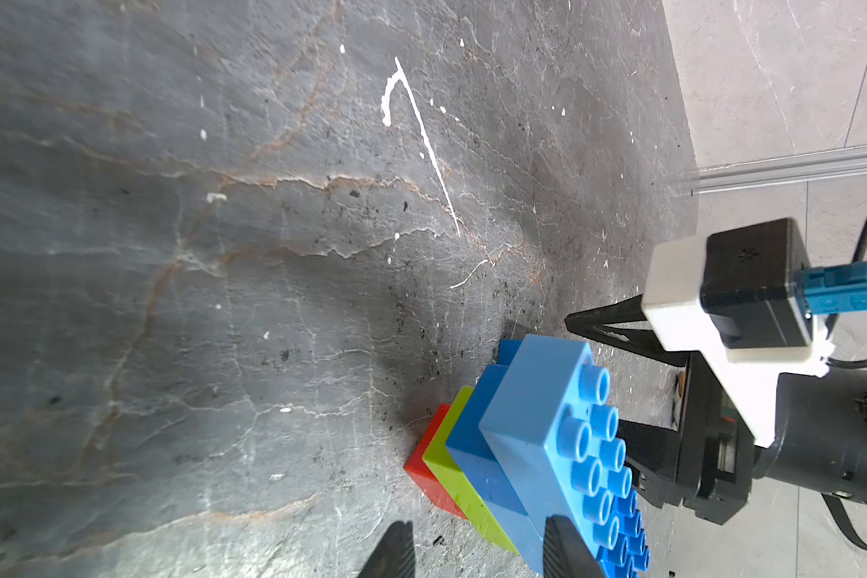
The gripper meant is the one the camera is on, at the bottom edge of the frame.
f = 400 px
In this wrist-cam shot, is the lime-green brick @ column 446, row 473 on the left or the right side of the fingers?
Left.

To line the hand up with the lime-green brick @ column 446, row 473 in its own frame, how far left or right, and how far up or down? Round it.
Left by 1 centimeter, then down by 2 centimeters.

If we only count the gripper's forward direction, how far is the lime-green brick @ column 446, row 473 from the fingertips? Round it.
Approx. 4 centimeters.

